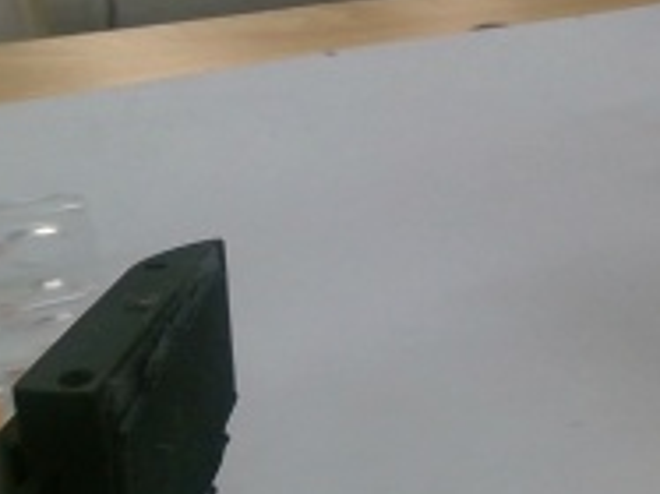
Taking pixel [294, 262] as the reference, how far behind it is pixel [181, 40] in depth?
Answer:
17.7 centimeters
What's the camera depth reading for pixel [72, 280]?
Answer:
22.5 centimeters
What's the camera depth reading for pixel [231, 86]?
Answer:
43.7 centimeters
What's the depth to pixel [485, 37]?
Answer:
50.8 centimeters
For this image, determine the depth of pixel [114, 54].
Answer:
49.2 centimeters
Where along the depth axis is pixel [658, 164], counting from the camera?
Answer:
40.9 centimeters
how far is it pixel [485, 37] to pixel [72, 280]
Answer:
36.5 centimeters
